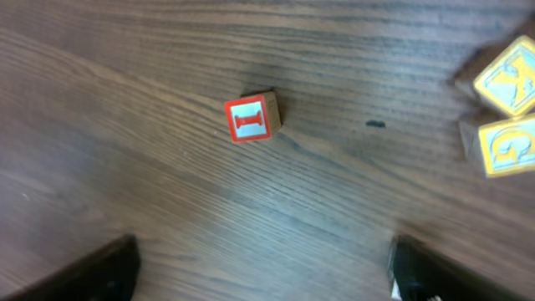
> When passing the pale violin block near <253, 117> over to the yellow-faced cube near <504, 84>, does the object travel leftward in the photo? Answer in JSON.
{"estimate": "no"}
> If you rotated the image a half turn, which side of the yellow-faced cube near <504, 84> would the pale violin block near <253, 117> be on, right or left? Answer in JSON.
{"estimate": "right"}
